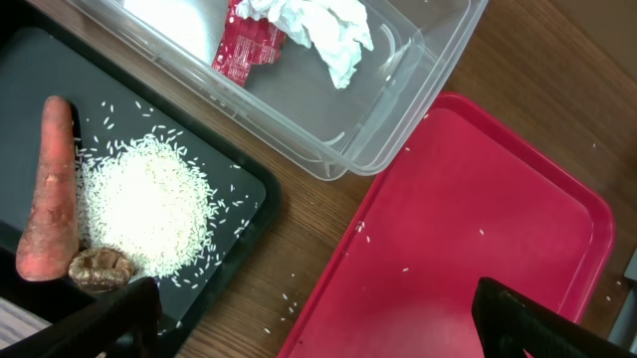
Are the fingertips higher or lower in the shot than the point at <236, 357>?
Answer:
In the shot, the fingertips appear higher than the point at <236, 357>.
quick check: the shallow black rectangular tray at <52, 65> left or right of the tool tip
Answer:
Confirmed: left.
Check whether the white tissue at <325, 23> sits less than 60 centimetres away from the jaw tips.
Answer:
yes
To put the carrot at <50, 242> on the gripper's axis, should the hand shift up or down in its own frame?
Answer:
Move the gripper down.
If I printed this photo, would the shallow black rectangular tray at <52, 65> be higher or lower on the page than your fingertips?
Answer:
In the photo, the shallow black rectangular tray at <52, 65> appears higher than the fingertips.
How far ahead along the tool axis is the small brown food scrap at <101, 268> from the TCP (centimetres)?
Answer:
12.6 centimetres from the fingertips.
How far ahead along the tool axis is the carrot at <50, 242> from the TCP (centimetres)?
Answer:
12.4 centimetres or so.
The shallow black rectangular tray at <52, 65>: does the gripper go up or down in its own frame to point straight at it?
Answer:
The gripper should go up.
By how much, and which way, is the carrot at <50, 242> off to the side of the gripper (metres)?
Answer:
Maybe 0.202 metres left.
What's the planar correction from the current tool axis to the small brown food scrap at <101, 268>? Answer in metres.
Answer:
It's 0.173 metres left and 0.103 metres down.
